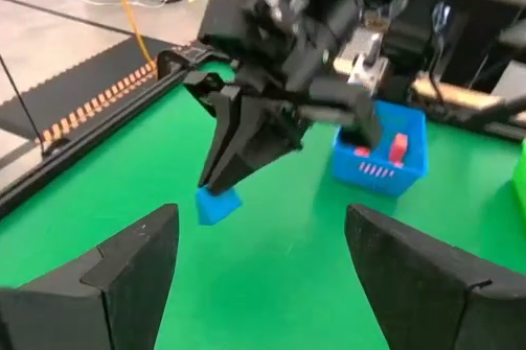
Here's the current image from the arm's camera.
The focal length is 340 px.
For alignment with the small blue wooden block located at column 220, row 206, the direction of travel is left.
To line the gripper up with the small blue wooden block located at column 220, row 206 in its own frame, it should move 0.8 in to the left and 2.6 in down.
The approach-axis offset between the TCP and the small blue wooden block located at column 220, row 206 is 5.6 in.
